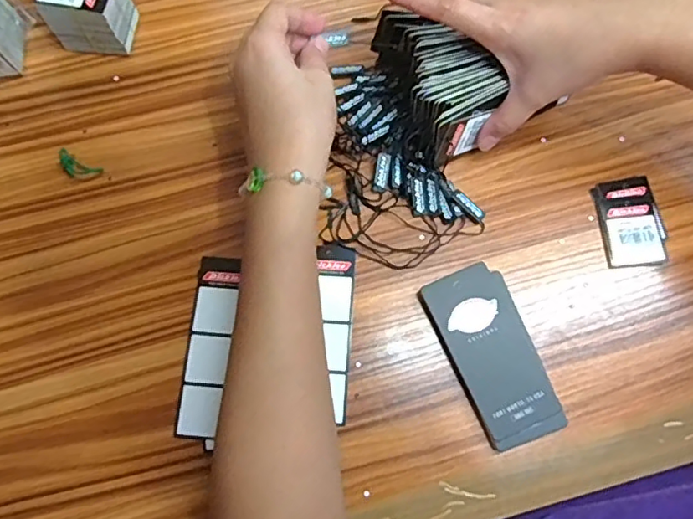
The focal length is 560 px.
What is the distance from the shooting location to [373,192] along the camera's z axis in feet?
1.337

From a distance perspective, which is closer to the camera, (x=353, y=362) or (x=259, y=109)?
(x=259, y=109)

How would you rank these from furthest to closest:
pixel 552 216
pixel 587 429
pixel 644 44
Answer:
pixel 552 216 > pixel 587 429 > pixel 644 44

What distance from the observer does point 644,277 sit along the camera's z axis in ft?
1.287

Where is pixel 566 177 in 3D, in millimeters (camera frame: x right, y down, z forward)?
(160, -60, 411)

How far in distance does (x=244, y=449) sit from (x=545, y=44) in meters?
0.288

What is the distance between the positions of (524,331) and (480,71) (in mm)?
176

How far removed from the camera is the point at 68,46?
43.6cm

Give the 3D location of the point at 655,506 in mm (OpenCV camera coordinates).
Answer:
(170, 135, 309)

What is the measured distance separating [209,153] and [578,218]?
0.273m

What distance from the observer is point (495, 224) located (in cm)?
40.1

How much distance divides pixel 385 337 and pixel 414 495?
0.101 m

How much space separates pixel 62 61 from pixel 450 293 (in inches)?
13.63

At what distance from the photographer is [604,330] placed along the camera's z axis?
38.3 cm

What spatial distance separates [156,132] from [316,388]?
242 millimetres

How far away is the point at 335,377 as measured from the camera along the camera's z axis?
37.7 centimetres

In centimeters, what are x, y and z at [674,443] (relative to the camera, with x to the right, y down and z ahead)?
(21.0, 11.8, 36.2)

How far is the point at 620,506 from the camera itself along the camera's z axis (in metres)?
0.323

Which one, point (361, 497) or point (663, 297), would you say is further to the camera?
point (663, 297)

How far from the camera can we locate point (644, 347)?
0.380 meters

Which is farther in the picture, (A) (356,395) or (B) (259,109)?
(A) (356,395)

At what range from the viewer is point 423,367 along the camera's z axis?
0.375 m

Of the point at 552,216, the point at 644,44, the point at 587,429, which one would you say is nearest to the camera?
the point at 644,44
